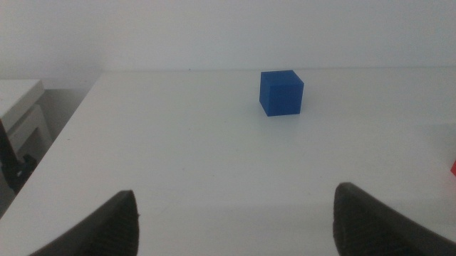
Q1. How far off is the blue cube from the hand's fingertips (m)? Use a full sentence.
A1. The blue cube is located 0.360 m from the end effector's fingertips.

